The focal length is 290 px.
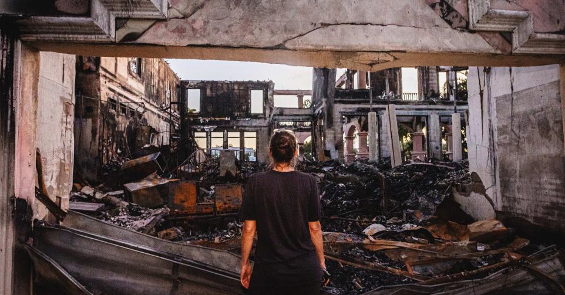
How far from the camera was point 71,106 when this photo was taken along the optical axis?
3539 mm

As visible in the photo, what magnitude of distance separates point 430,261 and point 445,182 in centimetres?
366

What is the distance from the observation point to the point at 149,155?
1021 centimetres

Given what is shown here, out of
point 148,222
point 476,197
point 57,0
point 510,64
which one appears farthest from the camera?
point 148,222

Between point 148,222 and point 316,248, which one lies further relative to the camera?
point 148,222

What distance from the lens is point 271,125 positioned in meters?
25.0

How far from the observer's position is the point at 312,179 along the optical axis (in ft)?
6.82

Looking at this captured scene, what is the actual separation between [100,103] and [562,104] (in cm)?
1264

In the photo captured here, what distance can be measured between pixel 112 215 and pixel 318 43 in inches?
261

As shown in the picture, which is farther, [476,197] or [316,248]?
[476,197]

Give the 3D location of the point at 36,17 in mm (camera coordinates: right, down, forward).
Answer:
(-1870, -992, 2182)

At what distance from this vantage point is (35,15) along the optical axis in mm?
2209

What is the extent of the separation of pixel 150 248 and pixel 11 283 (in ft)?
3.28

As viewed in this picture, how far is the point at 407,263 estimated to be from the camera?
3.87 metres

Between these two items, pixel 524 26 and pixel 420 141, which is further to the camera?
pixel 420 141

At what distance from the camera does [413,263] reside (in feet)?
13.0

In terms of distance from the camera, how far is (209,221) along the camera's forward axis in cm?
602

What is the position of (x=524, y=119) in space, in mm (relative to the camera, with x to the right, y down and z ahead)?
(3360, -384, 3986)

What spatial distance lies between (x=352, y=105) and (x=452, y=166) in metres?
10.2

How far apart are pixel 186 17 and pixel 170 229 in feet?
14.2

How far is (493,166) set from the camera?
15.0 feet

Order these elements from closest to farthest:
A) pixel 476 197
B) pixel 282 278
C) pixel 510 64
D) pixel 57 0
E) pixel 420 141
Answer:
pixel 282 278 < pixel 57 0 < pixel 510 64 < pixel 476 197 < pixel 420 141

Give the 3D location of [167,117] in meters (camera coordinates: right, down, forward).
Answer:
(-8.57, -2.27, 21.28)
